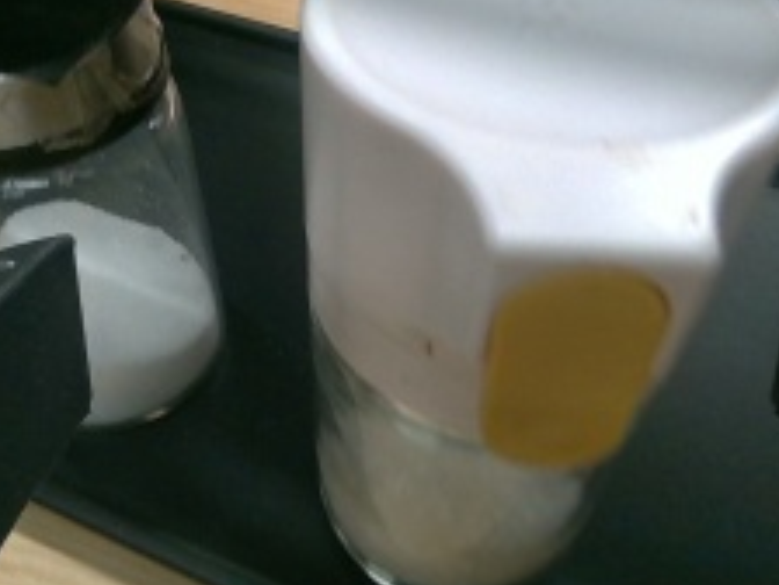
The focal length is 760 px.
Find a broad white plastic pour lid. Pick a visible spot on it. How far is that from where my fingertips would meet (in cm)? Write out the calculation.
Where the fingertips would meet: pixel (426, 273), depth ≈ 11.2 cm
Broad white plastic pour lid: pixel (554, 64), depth ≈ 8.2 cm
Ahead = object depth - fingertip depth = 8.2 - 11.2 = -3.0 cm
Right of the fingertips ≈ 1.2 cm
Down from the fingertips ≈ -2.5 cm
Total distance = sqrt(ahead^2 + right^2 + down^2) = sqrt((-3.0)^2 + 1.2^2 + (-2.5)^2) = 4.1 cm
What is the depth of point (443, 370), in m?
0.091
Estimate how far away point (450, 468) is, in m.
0.115
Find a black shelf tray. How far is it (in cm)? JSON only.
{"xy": [735, 541], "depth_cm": 17.3}
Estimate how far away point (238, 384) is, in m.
0.202
